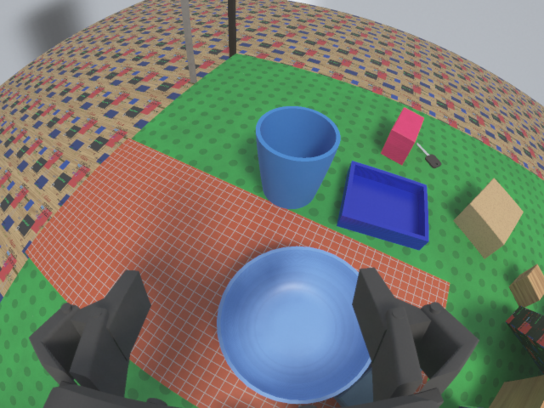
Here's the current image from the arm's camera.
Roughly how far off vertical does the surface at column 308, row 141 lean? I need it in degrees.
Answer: 6 degrees
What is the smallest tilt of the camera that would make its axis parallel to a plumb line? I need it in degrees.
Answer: 35 degrees
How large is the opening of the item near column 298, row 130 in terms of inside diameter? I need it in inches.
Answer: 3 inches
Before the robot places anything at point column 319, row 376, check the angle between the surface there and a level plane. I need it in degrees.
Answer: 42 degrees
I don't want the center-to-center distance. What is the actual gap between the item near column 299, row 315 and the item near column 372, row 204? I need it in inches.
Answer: 2 inches
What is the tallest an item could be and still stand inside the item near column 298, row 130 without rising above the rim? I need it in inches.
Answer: 3 inches
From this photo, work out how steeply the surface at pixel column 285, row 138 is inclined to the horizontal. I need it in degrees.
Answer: 84 degrees
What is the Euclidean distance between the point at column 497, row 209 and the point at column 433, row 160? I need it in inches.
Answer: 5 inches
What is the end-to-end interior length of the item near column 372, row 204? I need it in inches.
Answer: 4 inches
